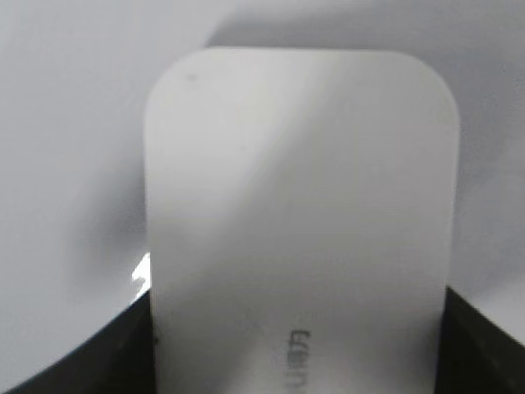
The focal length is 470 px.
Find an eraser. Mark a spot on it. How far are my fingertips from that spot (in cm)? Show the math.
Where the fingertips would meet: pixel (294, 312), depth ≈ 12.1 cm
Eraser: pixel (301, 249), depth ≈ 9.7 cm
Ahead = object depth - fingertip depth = 9.7 - 12.1 = -2.4 cm
Right of the fingertips ≈ 0.2 cm
Down from the fingertips ≈ -1.8 cm
Straight-line distance = √(ahead² + right² + down²) = √((-2.4)² + 0.2² + (-1.8)²) = 3.0 cm
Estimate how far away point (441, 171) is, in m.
0.096
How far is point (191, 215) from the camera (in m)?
0.096
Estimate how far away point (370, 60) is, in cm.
9.2
